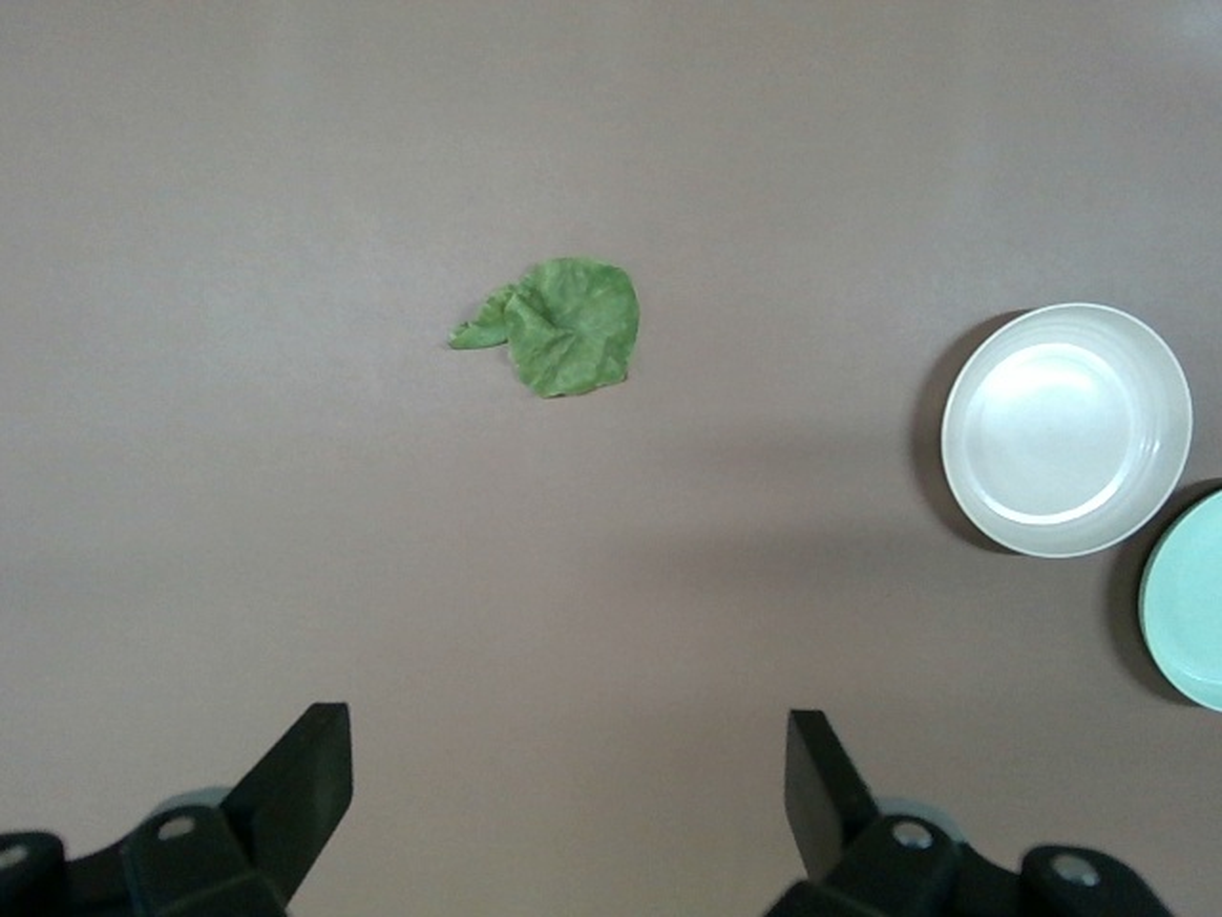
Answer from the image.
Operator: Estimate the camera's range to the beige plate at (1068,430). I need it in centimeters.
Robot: Approximately 58.5cm.
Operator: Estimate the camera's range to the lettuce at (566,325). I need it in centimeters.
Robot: Approximately 56.0cm.
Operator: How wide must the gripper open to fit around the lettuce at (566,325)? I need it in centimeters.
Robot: Roughly 13.9cm.
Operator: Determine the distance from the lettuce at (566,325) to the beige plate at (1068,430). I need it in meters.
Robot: Straight line: 0.406m.
